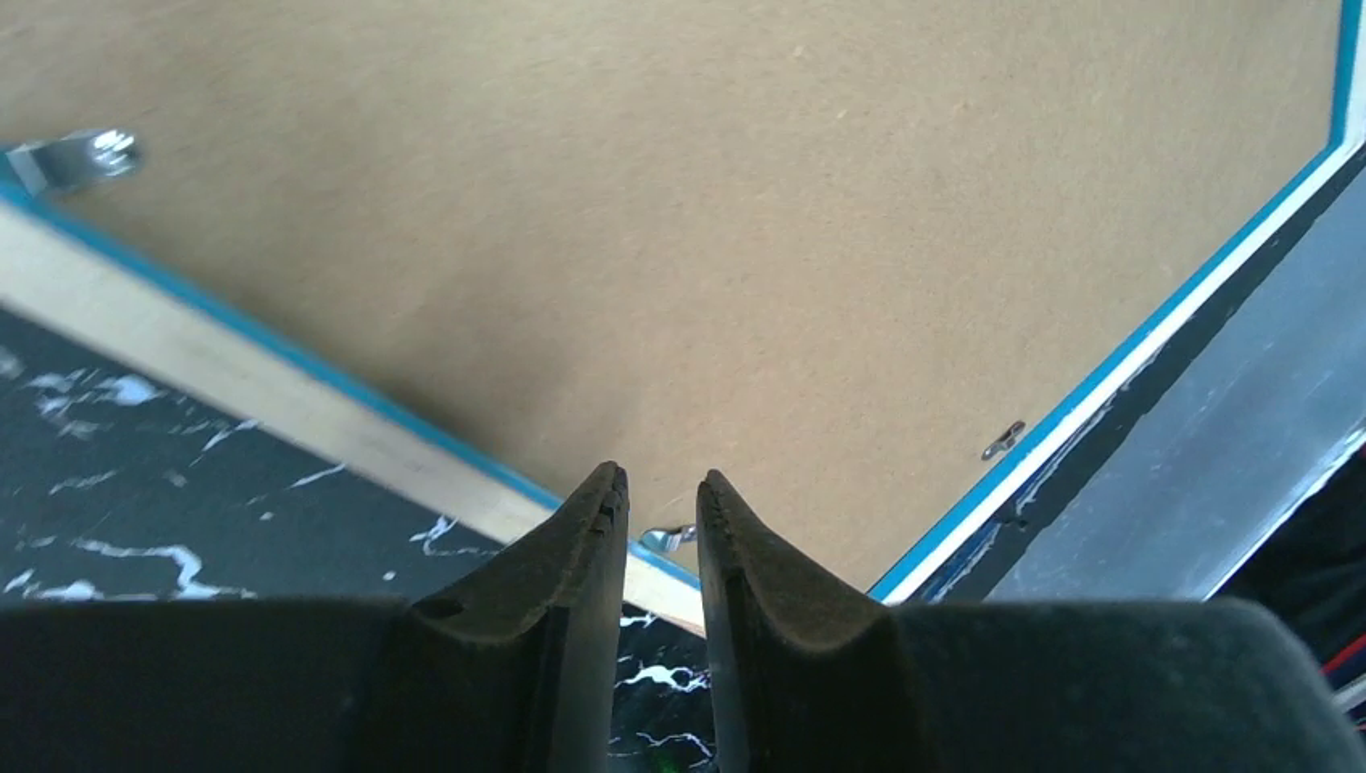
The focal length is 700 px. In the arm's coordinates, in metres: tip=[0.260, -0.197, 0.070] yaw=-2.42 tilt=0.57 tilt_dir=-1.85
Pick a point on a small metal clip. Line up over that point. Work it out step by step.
Small metal clip: at (97, 153)
Spot straight below the gripper: (585, 383)
Error right in the image ≈ -0.080 m
Error up in the image ≈ 0.068 m
Image right, in the arm's axes = (cos(yaw), sin(yaw)) = (cos(-2.42), sin(-2.42)) = (-0.751, -0.661)
Image up, in the arm's axes = (-sin(yaw), cos(yaw)) = (0.661, -0.751)
Move = error right × image right + error up × image up = -0.080 × (-0.751, -0.661) + 0.068 × (0.661, -0.751) = (0.105, 0.002) m
Goal = tip + move = (0.260, -0.197) + (0.105, 0.002) = (0.365, -0.195) m
Distance to move = √(0.105² + 0.002²) = 0.105 m
Lined up before moving (within 0.02 m)? 0.105 ≥ 0.02, so no
